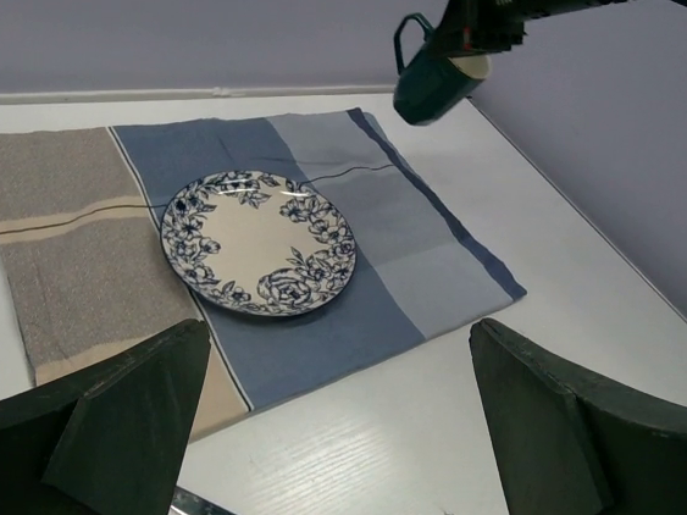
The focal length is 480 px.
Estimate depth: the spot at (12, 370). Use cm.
38.8 cm
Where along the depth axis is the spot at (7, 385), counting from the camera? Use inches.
15.0 in
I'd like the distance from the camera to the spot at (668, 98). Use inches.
28.2 in
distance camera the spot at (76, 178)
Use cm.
53.5 cm
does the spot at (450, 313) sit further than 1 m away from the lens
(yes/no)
no
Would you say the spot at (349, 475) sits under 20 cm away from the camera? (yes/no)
no
